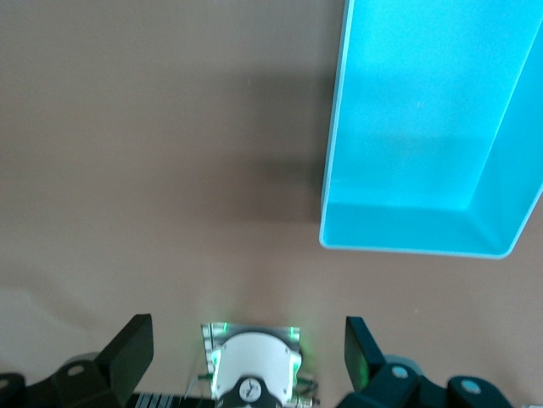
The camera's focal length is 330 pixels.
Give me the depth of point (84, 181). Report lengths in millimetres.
500 mm
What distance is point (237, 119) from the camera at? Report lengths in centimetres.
43.9 cm
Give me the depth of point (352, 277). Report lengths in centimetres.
56.5 cm
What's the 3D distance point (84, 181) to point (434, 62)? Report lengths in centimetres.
51.4 cm
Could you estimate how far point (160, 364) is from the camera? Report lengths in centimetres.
72.4 cm
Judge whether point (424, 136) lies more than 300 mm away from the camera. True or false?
True
